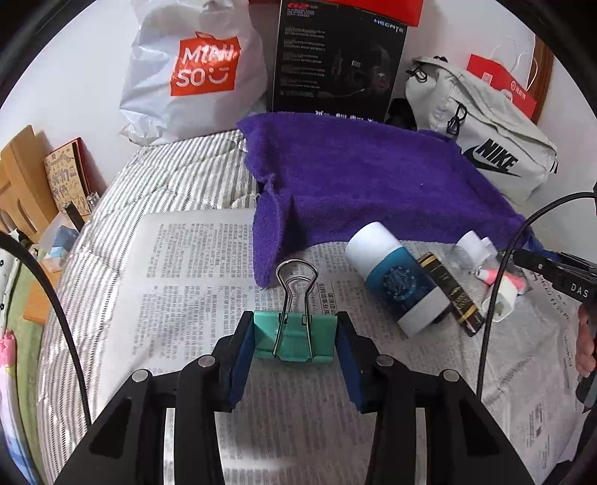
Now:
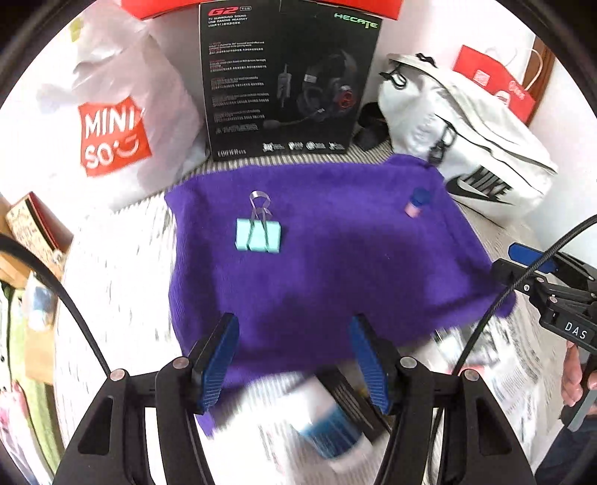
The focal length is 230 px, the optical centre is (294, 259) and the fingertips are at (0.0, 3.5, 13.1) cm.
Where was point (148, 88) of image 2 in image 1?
[249, 36]
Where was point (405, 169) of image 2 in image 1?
[430, 138]
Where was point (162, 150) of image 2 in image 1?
[241, 90]
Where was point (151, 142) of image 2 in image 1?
[237, 79]
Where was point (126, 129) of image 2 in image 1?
[224, 60]
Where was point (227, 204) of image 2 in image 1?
[292, 133]
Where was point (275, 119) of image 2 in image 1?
[327, 92]
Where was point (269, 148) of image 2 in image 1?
[320, 114]
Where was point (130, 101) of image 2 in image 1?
[235, 39]
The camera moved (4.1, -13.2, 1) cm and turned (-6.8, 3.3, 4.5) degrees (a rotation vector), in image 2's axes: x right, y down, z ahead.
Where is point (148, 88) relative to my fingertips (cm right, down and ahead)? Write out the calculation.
Match in image 1: (249, 36)
Lens distortion: too large to triangulate
Estimated depth ≈ 12.6 cm
Right of the camera ≈ -12.7 cm
Down from the camera ≈ -14.8 cm
Offset = (right, down, depth) - fingertips = (-12.7, -14.8, 12.6) - (0.0, 3.5, 13.1) = (-12.7, -18.3, -0.5) cm
Between the fingers? no
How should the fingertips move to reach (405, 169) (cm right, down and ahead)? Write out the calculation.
Match in image 1: (430, 138)
Lens distortion: too large to triangulate
Estimated depth ≈ 27.4 cm
Right of the camera ≈ 15.4 cm
Down from the camera ≈ -12.4 cm
Offset = (right, down, depth) - fingertips = (15.4, -12.4, 27.4) - (0.0, 3.5, 13.1) = (15.4, -15.9, 14.3) cm
Between the fingers? no
